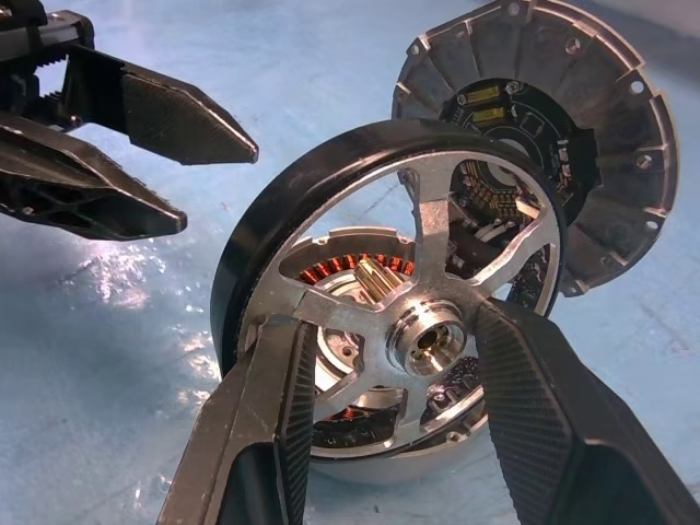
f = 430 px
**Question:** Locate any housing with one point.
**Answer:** (361, 439)

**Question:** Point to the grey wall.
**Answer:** No grey wall in this image

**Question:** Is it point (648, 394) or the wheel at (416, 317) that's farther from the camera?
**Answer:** Point (648, 394)

